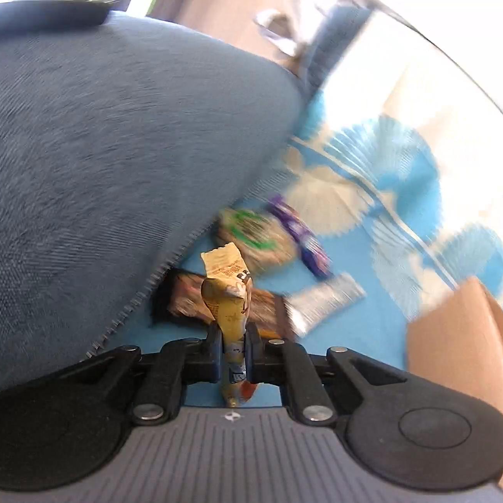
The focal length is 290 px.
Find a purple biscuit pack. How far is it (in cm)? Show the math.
Location: (315, 259)
Edge pixels: (273, 197), (328, 277)
Size in pixels = sqrt((328 - 273)**2 + (277 - 197)**2) = 97 px
Actual size ~ 11.7 cm
Depth = focal length * actual size / size in pixels = 290 * 11.7 / 97 = 35.0 cm
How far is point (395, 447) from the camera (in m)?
0.043
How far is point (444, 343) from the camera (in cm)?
26.3
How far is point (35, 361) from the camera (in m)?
0.067
